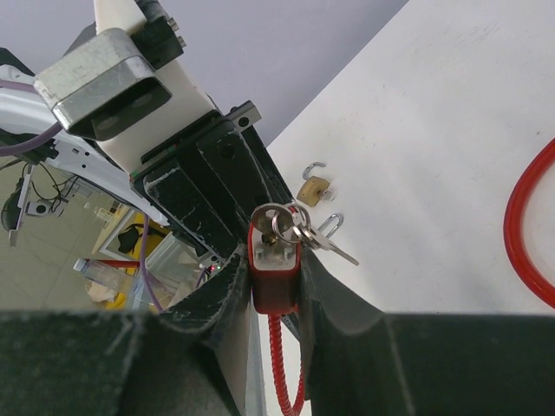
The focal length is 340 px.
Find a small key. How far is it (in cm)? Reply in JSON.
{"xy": [310, 236], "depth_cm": 13.0}
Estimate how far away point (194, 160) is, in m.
0.172
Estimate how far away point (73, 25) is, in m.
0.645
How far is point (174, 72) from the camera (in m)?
0.158
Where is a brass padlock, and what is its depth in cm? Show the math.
Position in the image: (310, 192)
Endpoints: (303, 184), (322, 196)
Span in the image = sqrt((322 - 303)^2 + (196 - 184)^2) = 22 px
Physical span ≈ 3.7 cm
Depth = focal length * physical span / span in the image = 340 * 3.7 / 22 = 57.2 cm
